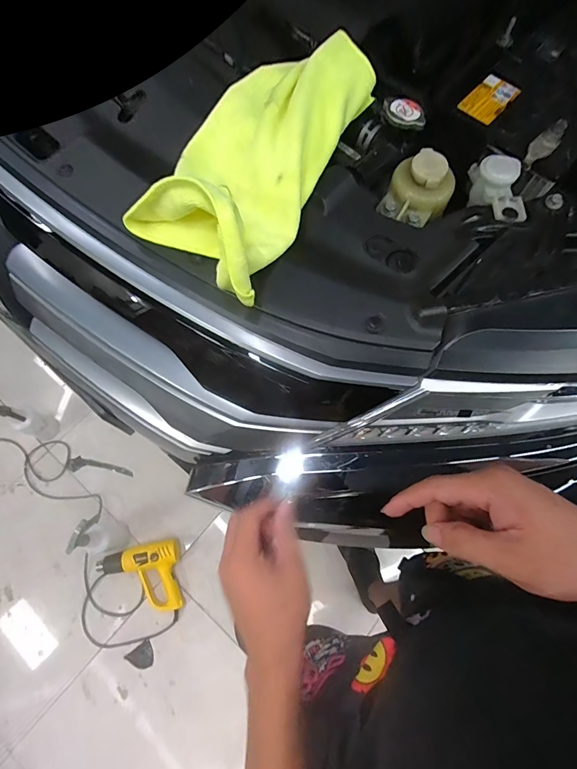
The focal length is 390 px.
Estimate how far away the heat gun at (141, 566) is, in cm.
120.6
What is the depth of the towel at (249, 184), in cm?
41.6
